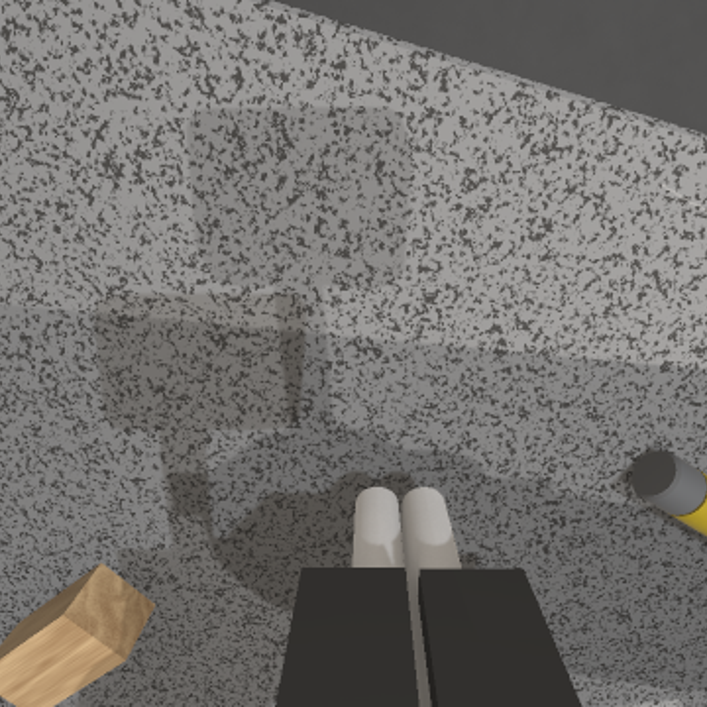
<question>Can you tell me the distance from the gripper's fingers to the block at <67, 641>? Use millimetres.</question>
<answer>133 millimetres</answer>
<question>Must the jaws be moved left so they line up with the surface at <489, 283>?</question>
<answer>no</answer>
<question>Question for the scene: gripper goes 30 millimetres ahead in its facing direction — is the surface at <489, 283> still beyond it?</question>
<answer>no</answer>
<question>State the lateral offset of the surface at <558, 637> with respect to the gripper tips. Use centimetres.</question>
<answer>right 7.1 centimetres</answer>
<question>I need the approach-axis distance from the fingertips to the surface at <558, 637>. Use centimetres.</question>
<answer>2.2 centimetres</answer>
